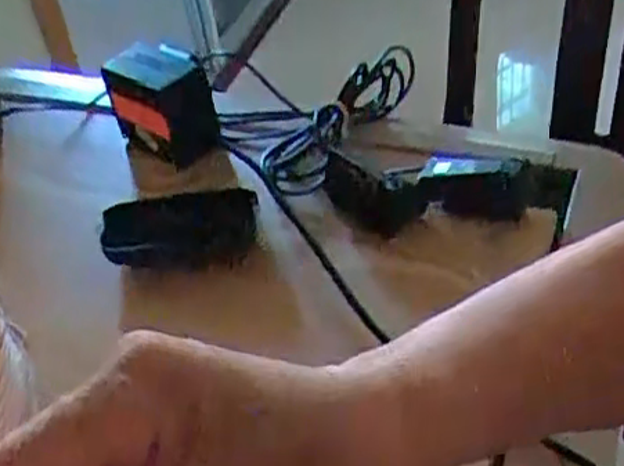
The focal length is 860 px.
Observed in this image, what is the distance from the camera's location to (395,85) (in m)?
0.745

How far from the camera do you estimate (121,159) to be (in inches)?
28.58

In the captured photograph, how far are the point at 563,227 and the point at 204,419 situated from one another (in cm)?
44.2

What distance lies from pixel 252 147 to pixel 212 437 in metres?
0.502

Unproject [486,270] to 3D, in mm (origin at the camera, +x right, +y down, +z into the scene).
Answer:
(118, 25, 588)

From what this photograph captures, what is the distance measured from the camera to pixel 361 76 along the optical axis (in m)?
0.697

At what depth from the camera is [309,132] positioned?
2.204 ft

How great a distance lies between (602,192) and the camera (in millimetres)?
617

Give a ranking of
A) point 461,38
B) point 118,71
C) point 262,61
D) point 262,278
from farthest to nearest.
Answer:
point 262,61, point 461,38, point 118,71, point 262,278

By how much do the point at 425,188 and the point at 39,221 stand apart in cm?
37.1

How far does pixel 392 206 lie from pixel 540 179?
103mm

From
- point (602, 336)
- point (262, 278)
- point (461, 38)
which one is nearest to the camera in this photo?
point (602, 336)

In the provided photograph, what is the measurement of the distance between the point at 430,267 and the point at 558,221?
10.6 centimetres

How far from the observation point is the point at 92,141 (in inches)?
29.07

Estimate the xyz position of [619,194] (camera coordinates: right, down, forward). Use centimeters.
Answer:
(22.0, -2.8, 62.4)

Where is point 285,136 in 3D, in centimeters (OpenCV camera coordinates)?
(-2.1, -7.6, 68.0)

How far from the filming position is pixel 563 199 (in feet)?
1.980

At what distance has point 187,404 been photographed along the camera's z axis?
0.217 m

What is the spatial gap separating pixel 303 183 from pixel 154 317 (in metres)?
0.149

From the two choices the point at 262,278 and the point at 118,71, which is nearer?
the point at 262,278

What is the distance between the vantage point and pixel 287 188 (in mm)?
631

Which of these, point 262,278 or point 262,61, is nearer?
point 262,278

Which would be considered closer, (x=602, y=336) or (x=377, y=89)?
(x=602, y=336)
